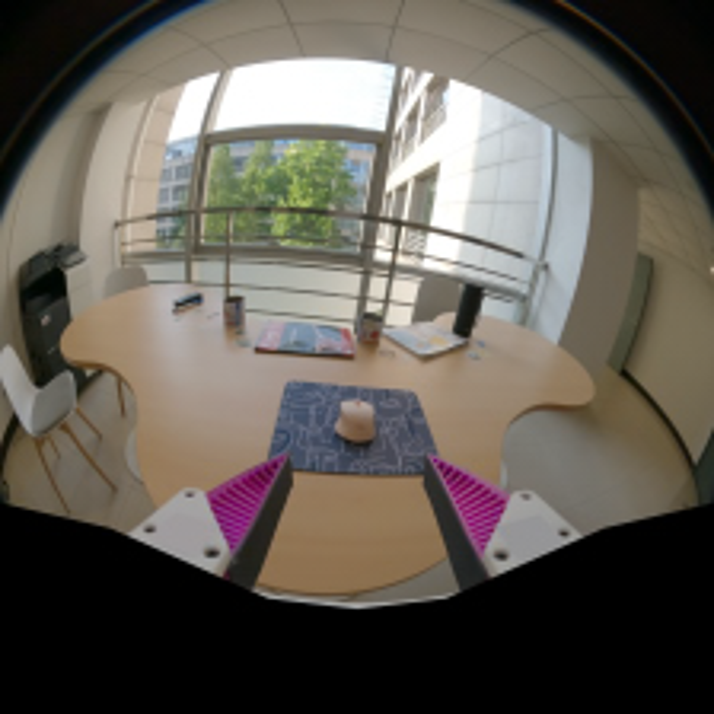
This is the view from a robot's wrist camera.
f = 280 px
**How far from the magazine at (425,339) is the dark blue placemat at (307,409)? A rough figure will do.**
21 inches.

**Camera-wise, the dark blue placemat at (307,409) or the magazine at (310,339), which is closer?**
The dark blue placemat.

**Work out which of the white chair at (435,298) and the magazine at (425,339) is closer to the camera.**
The magazine.

